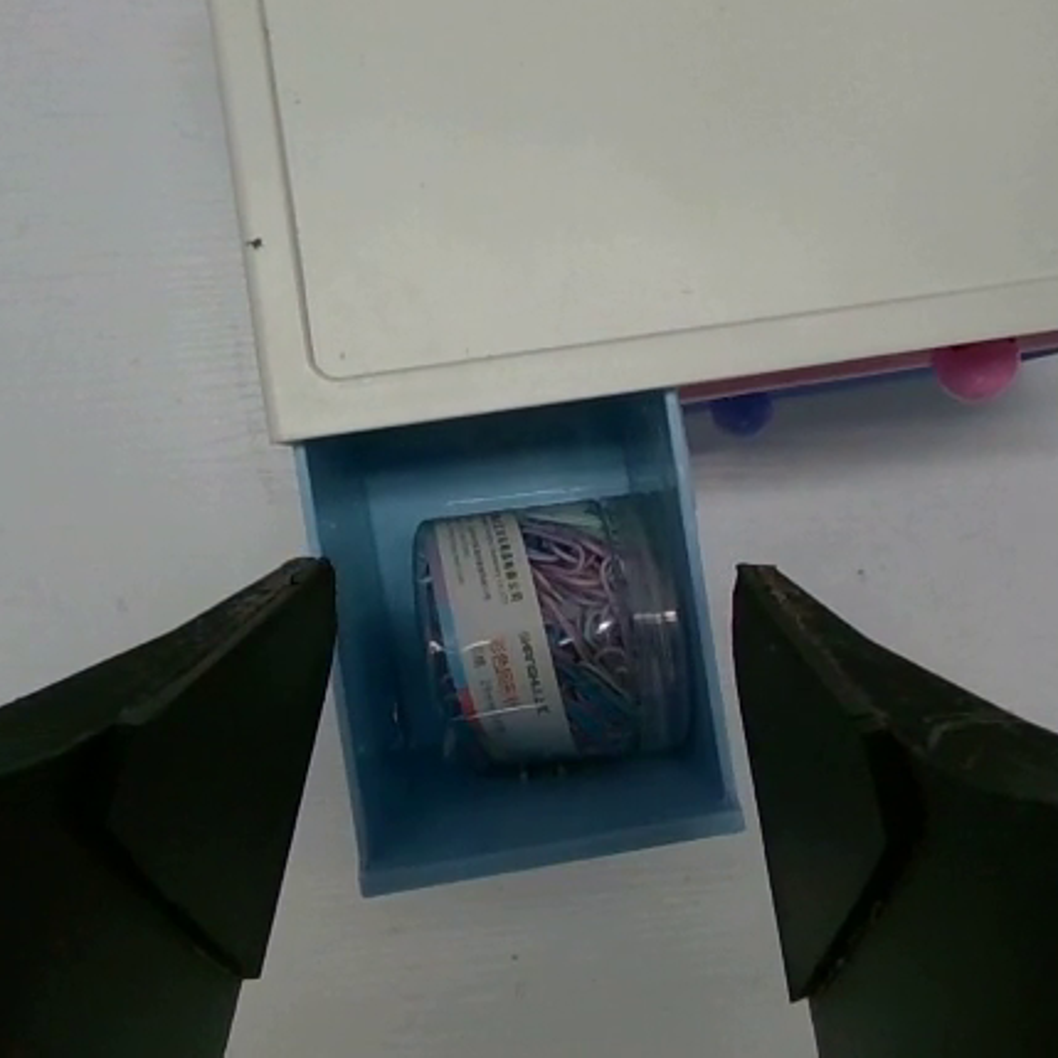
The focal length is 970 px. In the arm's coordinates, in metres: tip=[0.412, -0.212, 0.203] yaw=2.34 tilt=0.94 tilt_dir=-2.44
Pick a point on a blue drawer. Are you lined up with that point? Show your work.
Blue drawer: pixel (437, 822)
Going straight down, the gripper lands at: (518, 569)
Gap right in the image ~ -0.015 m
Gap up in the image ~ -0.052 m
Image right, in the arm's axes = (cos(yaw), sin(yaw)) = (cos(2.34), sin(2.34)) = (-0.696, 0.718)
Image up, in the arm's axes = (-sin(yaw), cos(yaw)) = (-0.718, -0.696)
Move = gap right * image right + gap up * image up = -0.015 * (-0.696, 0.718) + (-0.052) * (-0.718, -0.696) = (0.048, 0.025) m
Target = tip + move = (0.412, -0.212) + (0.048, 0.025) = (0.460, -0.187) m
Distance to move = sqrt(0.048**2 + 0.025**2) = 0.054 m
Lined up (within 0.02 m)? 0.054 >= 0.02, so no
